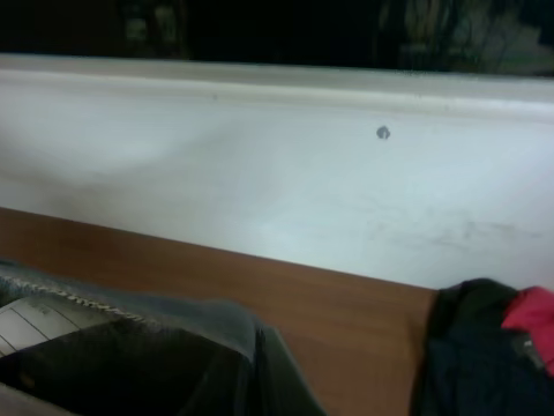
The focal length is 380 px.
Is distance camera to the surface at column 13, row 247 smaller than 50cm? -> No.
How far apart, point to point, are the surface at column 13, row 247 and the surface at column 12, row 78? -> 41.8cm.
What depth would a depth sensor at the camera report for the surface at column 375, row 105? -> 49.1cm.
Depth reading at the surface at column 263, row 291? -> 72.9cm.
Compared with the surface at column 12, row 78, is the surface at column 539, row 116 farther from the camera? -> No.
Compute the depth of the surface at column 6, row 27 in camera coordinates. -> 62.4cm.
